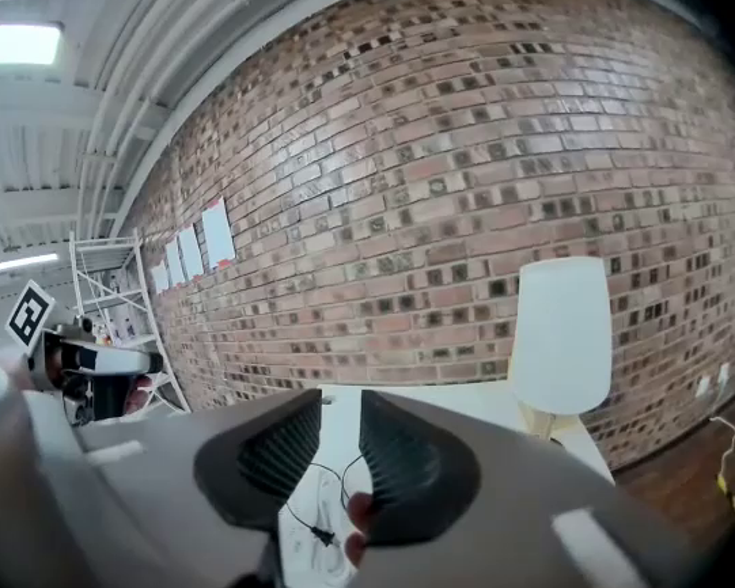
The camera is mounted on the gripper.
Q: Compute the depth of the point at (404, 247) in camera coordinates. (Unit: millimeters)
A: 577 millimeters from the camera.
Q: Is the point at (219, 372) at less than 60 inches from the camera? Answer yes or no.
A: Yes
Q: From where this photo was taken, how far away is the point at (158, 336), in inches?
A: Approximately 47.6 inches.
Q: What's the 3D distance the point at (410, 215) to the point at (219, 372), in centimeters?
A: Estimated: 132.0 centimeters.
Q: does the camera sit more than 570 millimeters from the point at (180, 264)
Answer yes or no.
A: Yes
